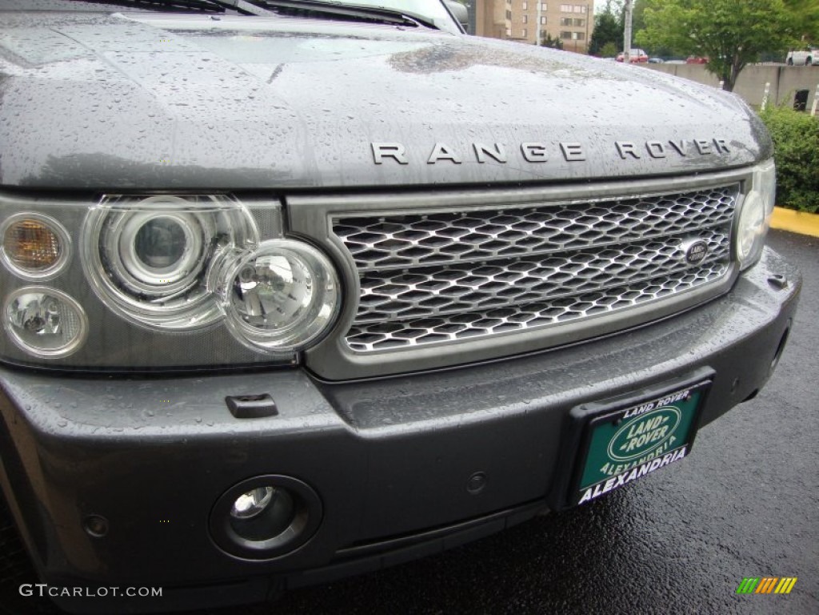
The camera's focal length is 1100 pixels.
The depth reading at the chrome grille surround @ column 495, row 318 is 1.64 metres.
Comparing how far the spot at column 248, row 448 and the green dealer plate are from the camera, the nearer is the spot at column 248, row 448.
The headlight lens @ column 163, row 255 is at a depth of 1.41 metres.
